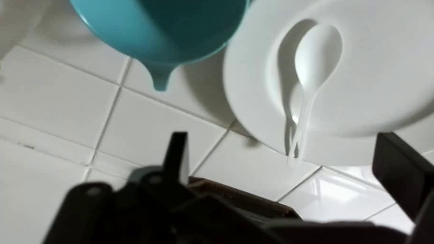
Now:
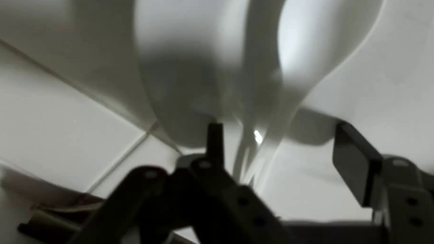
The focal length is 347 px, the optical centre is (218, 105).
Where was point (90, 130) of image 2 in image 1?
[193, 134]
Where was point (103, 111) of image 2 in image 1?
[200, 122]
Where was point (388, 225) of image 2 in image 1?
on the gripper
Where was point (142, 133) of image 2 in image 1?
[225, 130]
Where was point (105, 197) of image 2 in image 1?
[202, 176]
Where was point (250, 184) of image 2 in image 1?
[294, 148]
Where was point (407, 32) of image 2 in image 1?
[360, 56]
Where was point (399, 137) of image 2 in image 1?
[373, 106]
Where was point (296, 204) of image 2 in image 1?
[324, 156]
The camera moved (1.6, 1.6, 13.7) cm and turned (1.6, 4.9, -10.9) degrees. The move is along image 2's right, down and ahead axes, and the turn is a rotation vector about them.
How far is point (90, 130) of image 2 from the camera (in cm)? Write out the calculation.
In image 1: (193, 134)
Lens distortion: small
Corrected for the turn = (193, 134) rotated by (-1.6, -4.9, 10.9) degrees = (157, 136)
Parallax in x = 157 - 90 = 67 px
Pixels from centre = 157 - 218 = -61 px
Depth = (focal length × move right - pixels from centre × move ahead) / parallax = (347 × 1.6 - (-61) × 13.7) / 67 = (555.2 - (-835.7)) / 67 = 1390.9 / 67 = 20.8 cm
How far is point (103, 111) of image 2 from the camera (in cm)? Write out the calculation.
In image 1: (200, 122)
Lens distortion: small
Corrected for the turn = (200, 122) rotated by (-1.6, -4.9, 10.9) degrees = (166, 125)
Parallax in x = 166 - 103 = 63 px
Pixels from centre = 166 - 218 = -52 px
Depth = (focal length × move right - pixels from centre × move ahead) / parallax = (347 × 1.6 - (-52) × 13.7) / 63 = (555.2 - (-712.4)) / 63 = 1267.6 / 63 = 20.1 cm
